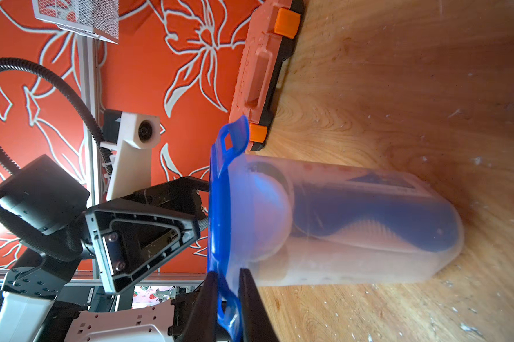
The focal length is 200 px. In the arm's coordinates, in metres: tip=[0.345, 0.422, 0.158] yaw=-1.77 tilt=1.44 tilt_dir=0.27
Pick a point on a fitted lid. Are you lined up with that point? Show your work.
Fitted lid: pixel (219, 210)
Where the gripper would land if it went straight down: (439, 293)
Offset right in the picture ~ 0.010 m (as if seen from straight overhead; perspective puts the point's pixel left of the landing spot)
Offset up in the picture ~ 0.028 m
Picture right, in the arm's axes = (cos(yaw), sin(yaw)) = (cos(-1.77), sin(-1.77)) = (-0.198, -0.980)
Picture up, in the arm's axes = (-sin(yaw), cos(yaw)) = (0.980, -0.198)
Move = offset right * picture right + offset up * picture up = 0.010 * (-0.198, -0.980) + 0.028 * (0.980, -0.198) = (0.025, -0.015) m
New position = tip + move = (0.345, 0.422) + (0.025, -0.015) = (0.370, 0.407) m
Distance to move = sqrt(0.025**2 + (-0.015)**2) = 0.029 m
Lined up (within 0.02 m)? 0.029 >= 0.02, so no
